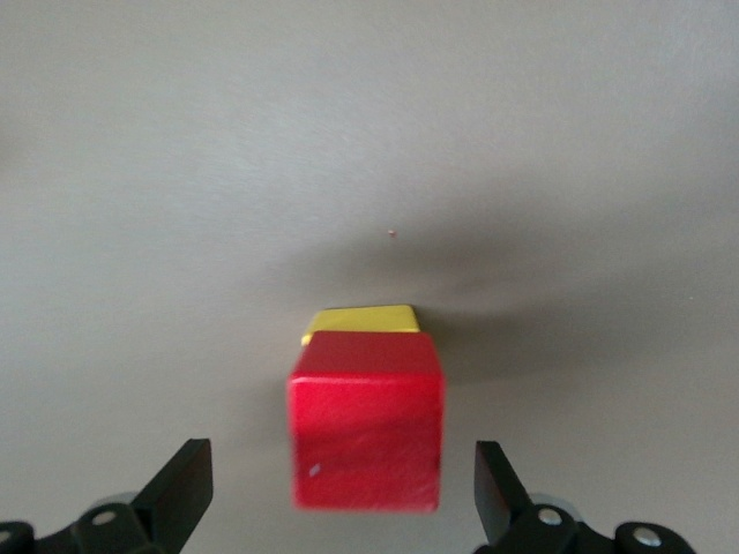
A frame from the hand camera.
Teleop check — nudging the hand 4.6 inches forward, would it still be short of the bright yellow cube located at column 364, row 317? no
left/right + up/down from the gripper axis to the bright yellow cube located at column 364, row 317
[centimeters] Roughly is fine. 1 to the right / 4 up
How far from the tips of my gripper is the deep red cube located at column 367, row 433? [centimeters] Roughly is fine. 2
